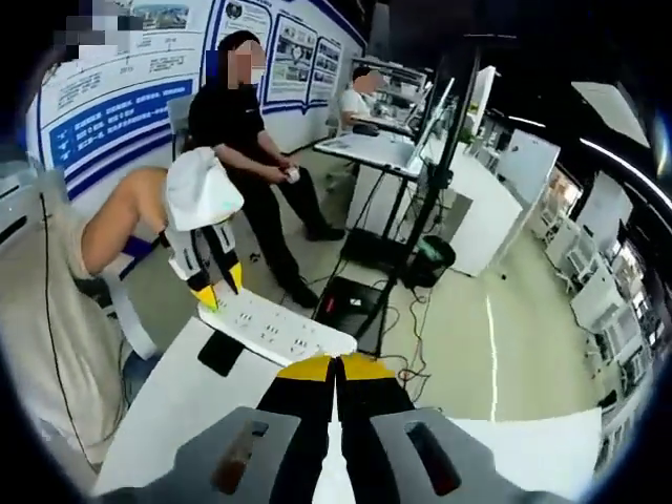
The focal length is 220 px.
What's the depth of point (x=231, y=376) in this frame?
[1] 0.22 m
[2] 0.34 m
[1]
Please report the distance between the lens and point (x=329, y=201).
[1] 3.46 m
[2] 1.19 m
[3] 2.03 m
[3]
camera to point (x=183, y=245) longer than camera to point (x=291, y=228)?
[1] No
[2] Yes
[1]
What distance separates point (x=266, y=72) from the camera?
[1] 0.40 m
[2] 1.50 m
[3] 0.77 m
[2]
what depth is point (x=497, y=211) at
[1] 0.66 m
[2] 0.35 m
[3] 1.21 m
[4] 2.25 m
[3]
